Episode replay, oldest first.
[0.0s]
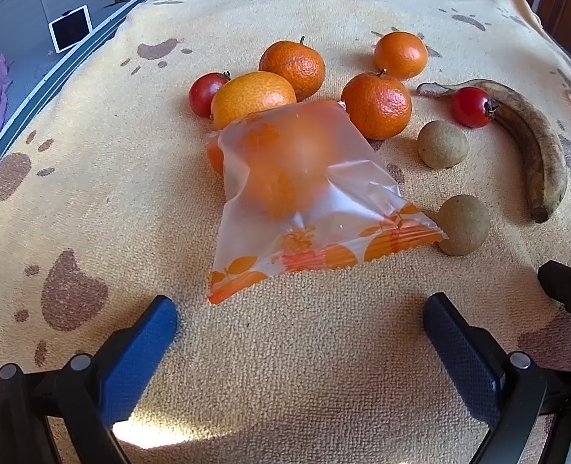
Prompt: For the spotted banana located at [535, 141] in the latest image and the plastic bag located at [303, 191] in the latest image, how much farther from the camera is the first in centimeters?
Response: The spotted banana located at [535, 141] in the latest image is farther by 4.4 cm.

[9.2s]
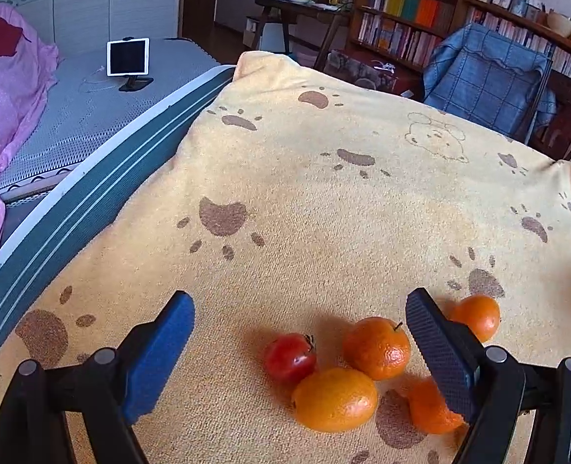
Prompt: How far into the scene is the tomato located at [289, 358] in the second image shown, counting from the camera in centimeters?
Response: I'd estimate 15.4 cm.

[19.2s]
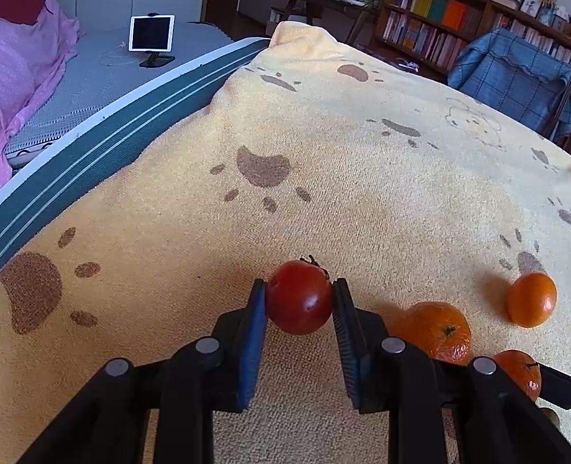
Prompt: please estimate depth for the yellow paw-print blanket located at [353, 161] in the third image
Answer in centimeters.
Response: Roughly 22.7 cm from the viewpoint.

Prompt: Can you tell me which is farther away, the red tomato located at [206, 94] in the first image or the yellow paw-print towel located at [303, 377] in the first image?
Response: The red tomato, by depth.

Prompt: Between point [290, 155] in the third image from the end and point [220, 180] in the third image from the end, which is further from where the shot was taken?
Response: Point [220, 180] in the third image from the end is deeper.

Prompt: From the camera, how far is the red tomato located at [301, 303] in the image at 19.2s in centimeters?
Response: I'd say 11.0 cm.

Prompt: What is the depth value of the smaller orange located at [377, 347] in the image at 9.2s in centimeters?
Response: Its depth is about 15.2 cm.

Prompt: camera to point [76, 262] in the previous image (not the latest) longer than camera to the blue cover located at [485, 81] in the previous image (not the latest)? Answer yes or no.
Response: no

